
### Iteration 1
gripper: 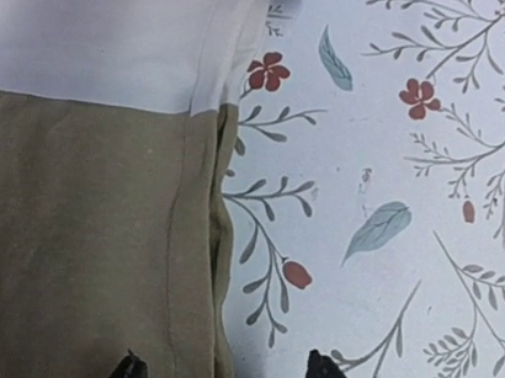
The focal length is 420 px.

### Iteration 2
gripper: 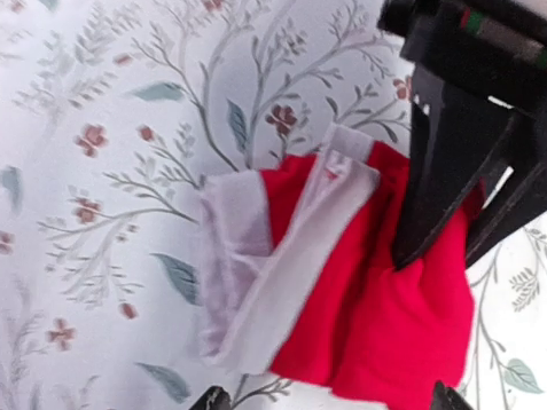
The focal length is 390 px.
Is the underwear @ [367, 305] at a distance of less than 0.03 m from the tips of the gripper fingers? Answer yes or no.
No.
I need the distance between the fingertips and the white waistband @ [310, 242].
0.062 m.
